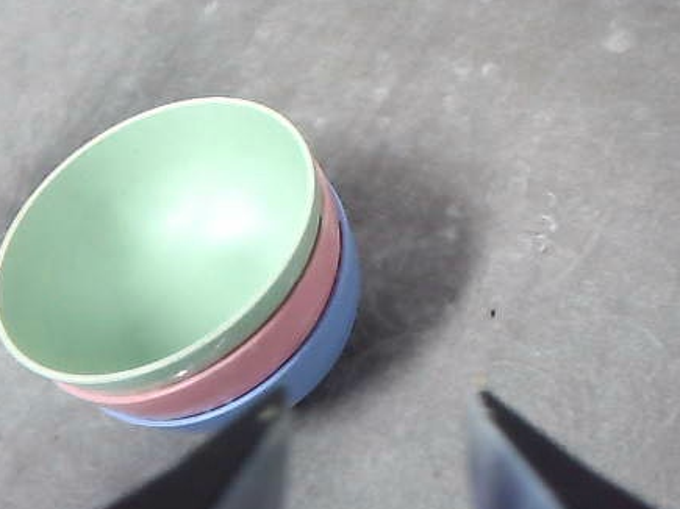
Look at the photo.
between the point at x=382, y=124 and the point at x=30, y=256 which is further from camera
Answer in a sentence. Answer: I'd go with the point at x=382, y=124.
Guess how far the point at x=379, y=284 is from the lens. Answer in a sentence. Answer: The point at x=379, y=284 sits about 38.1 centimetres away.
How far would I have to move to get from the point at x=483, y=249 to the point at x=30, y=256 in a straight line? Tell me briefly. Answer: Straight line: 22.1 centimetres.
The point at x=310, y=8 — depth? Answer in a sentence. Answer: I'd say 52.7 centimetres.
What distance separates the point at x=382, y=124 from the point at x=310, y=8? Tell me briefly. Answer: Somewhere around 14.0 centimetres.
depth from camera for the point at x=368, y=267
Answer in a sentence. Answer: It's roughly 39.0 centimetres from the lens.
